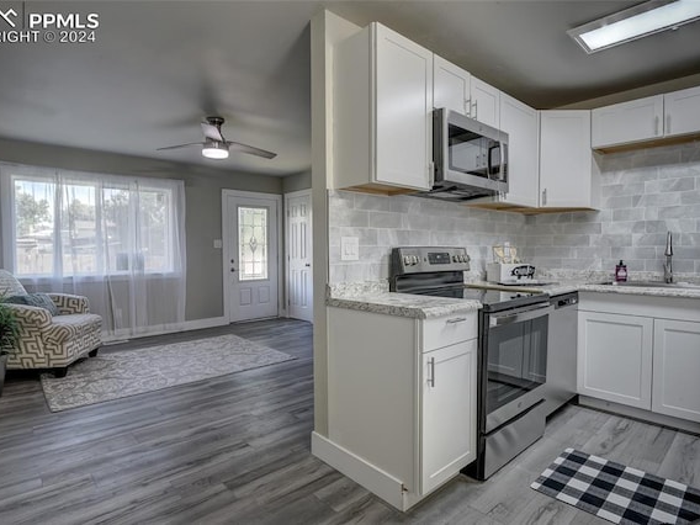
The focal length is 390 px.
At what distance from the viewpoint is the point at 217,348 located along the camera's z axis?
453 centimetres

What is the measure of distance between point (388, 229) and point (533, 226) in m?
1.99

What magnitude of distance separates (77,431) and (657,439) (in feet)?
11.9

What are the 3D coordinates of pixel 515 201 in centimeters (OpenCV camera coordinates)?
(120, -44, 288)

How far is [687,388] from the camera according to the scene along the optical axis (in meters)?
2.46

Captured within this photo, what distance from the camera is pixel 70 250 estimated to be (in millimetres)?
4602

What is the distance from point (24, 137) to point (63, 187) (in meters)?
0.63

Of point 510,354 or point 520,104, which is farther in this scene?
point 520,104

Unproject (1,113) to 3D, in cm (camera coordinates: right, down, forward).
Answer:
(-312, -133, 340)

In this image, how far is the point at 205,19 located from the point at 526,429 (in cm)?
291

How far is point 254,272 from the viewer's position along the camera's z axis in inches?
252

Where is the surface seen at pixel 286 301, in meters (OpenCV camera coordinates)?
(-1.10, 0.67, 6.67)

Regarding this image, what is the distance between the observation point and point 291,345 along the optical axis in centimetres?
469

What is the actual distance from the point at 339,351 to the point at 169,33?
2.07 meters

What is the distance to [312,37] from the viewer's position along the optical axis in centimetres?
216

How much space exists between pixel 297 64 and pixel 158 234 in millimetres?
3623

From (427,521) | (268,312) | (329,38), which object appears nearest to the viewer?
(427,521)

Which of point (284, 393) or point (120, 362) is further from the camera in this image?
point (120, 362)

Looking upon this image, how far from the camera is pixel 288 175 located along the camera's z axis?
6473mm

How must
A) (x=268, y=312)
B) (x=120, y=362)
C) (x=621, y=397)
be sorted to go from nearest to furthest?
(x=621, y=397) < (x=120, y=362) < (x=268, y=312)

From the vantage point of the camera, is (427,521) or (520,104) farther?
(520,104)

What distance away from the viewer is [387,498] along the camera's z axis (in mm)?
1802

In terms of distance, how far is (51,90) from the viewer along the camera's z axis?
2939 mm
